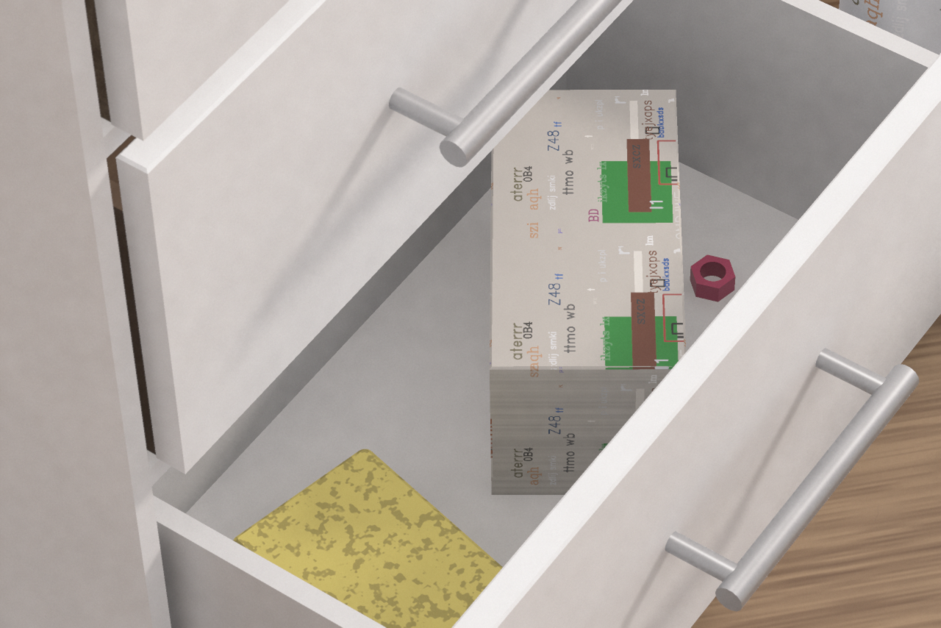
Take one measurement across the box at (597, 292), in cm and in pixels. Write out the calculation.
Real span: about 7.1 cm
Edges: (490, 292), (683, 292)
Apparent span = 683 - 490 = 193 px
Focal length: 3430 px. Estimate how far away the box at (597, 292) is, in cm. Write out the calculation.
Distance from the camera = focal length * real span / apparent span = 3430 * 7.1 / 193 = 126.2 cm
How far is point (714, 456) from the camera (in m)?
1.199
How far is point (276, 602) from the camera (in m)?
1.141
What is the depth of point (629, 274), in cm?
127.5
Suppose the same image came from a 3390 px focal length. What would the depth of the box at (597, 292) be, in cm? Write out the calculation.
Distance from the camera = focal length * real span / apparent span = 3390 * 7.1 / 193 = 124.7 cm
